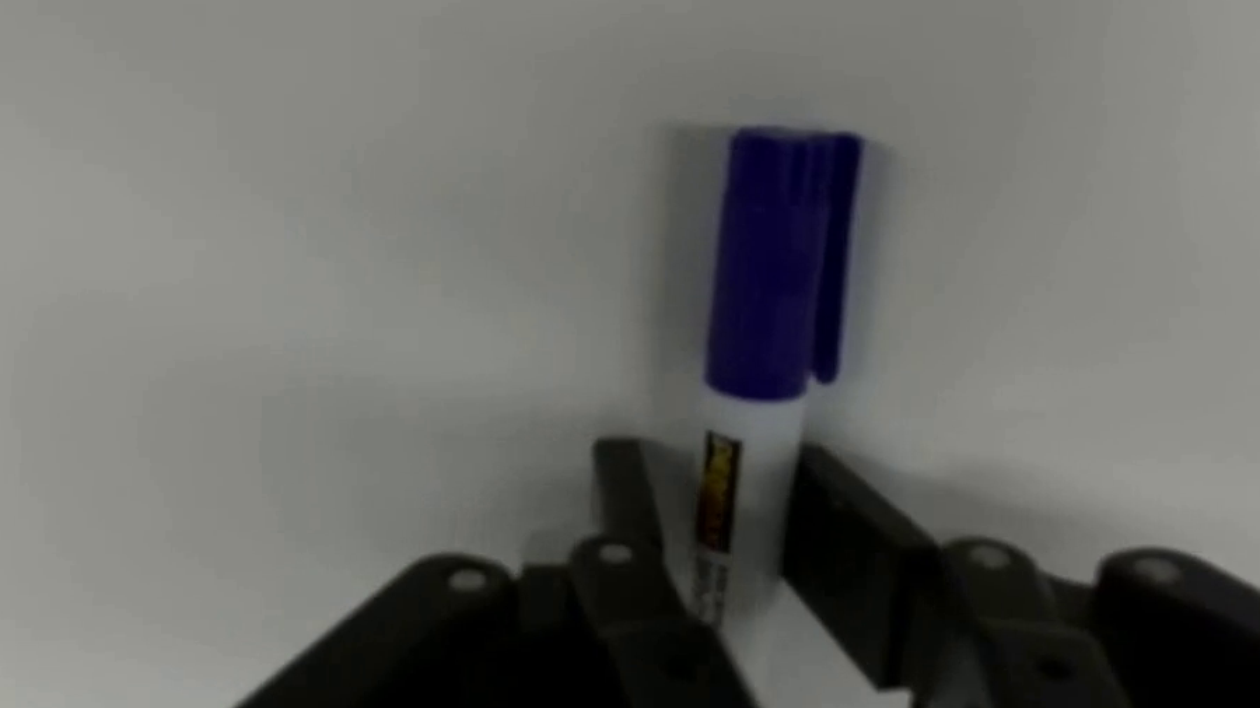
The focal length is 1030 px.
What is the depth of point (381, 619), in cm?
11.3
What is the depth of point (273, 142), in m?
0.158
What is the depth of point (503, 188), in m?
0.158
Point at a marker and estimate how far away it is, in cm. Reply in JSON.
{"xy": [783, 232], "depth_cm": 14.6}
